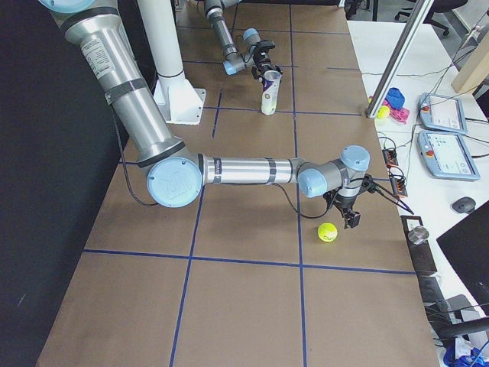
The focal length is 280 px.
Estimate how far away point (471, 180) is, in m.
1.337
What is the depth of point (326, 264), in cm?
101.0
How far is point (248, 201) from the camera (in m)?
1.158
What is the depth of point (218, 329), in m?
0.890
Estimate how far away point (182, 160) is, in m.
0.606
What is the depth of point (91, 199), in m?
1.240
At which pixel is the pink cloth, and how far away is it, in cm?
(402, 115), 157.9 cm
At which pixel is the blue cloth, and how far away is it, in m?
(394, 96), 1.679 m
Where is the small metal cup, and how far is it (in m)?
(417, 235), 1.083 m
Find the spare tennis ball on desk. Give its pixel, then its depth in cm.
(383, 112), 154.8 cm
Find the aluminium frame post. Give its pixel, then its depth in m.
(416, 17), 1.029 m
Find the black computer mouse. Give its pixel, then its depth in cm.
(464, 205), 123.3 cm
